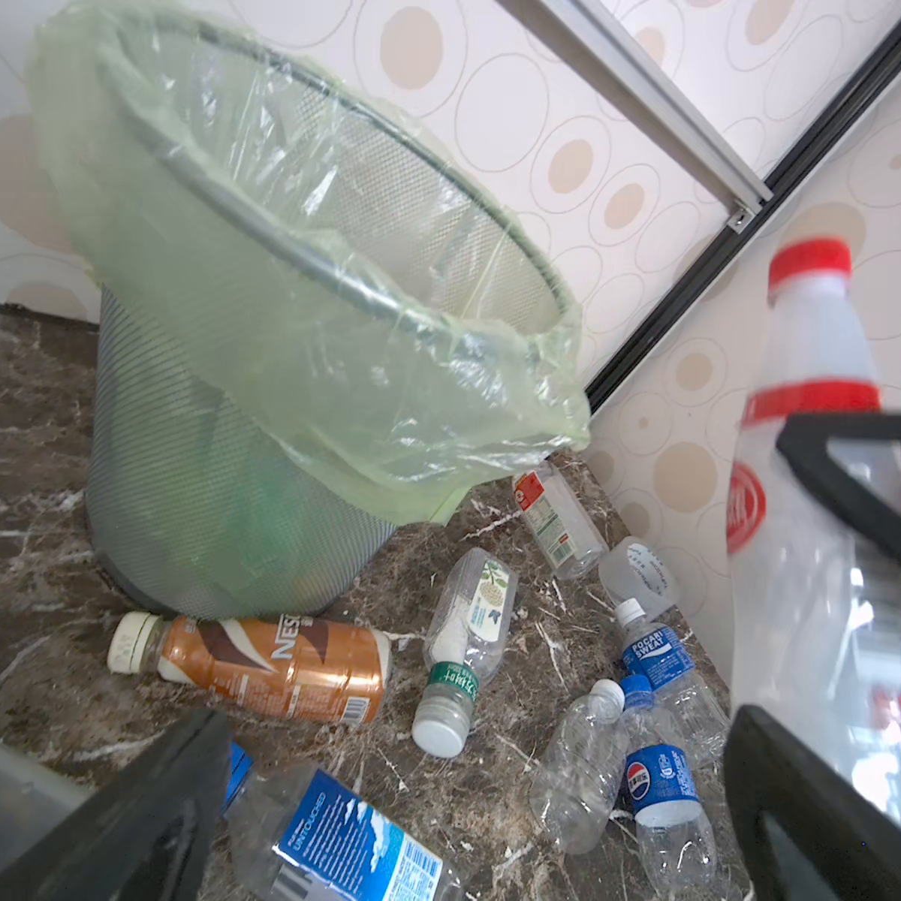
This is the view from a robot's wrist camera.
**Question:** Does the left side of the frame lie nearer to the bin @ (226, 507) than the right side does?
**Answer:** yes

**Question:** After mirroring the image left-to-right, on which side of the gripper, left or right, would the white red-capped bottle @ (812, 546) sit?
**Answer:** left

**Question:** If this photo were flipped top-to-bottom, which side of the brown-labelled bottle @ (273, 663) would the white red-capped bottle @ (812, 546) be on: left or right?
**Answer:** right

